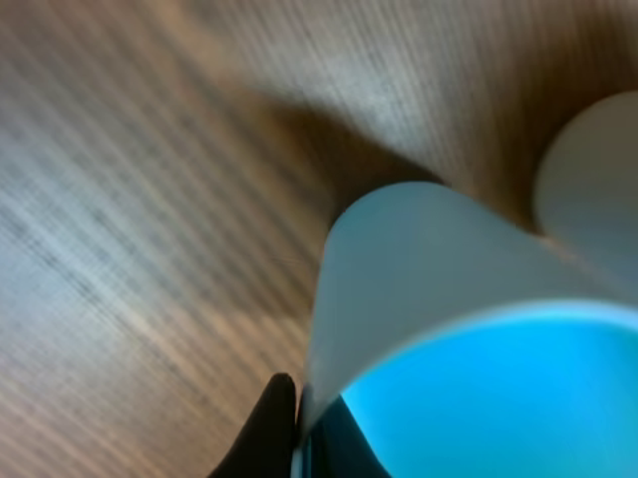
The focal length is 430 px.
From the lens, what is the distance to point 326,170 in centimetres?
13.7

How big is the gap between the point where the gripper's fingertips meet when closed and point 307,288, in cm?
6.2

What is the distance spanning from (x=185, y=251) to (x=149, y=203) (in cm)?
1.9

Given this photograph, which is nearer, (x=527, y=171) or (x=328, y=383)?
(x=328, y=383)

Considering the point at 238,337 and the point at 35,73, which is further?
the point at 238,337

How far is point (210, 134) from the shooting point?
0.411ft

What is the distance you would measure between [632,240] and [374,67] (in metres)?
0.08

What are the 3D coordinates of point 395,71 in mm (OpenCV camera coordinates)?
(22, -50, 128)

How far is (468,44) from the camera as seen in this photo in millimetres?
129

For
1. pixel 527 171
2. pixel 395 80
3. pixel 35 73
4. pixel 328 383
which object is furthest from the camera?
pixel 527 171

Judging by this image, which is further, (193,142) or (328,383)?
(193,142)

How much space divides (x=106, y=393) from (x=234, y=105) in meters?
0.12

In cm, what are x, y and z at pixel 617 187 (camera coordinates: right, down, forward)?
(8.1, -1.4, 12.0)

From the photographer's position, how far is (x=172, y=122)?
0.399 ft

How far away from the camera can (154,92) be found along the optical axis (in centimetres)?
11.7

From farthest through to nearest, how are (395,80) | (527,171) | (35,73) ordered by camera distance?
(527,171) > (395,80) > (35,73)

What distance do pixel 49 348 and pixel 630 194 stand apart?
183 millimetres

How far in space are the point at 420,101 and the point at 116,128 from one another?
9.0 centimetres

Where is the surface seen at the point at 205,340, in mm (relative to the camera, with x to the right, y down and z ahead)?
(-41, 37, 155)

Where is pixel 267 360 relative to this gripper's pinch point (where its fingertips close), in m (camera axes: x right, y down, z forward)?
(-0.016, 0.013, 0.070)

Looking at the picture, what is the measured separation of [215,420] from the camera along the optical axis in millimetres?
173

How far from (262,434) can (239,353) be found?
0.10 metres

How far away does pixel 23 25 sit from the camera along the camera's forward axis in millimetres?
104

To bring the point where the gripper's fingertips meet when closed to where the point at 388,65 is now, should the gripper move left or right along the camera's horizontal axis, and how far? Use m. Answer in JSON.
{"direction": "right", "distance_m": 0.024}

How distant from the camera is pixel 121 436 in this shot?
0.547 feet

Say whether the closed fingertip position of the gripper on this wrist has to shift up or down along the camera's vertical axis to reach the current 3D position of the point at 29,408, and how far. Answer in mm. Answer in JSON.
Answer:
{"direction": "down", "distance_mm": 28}

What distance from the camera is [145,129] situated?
0.12m
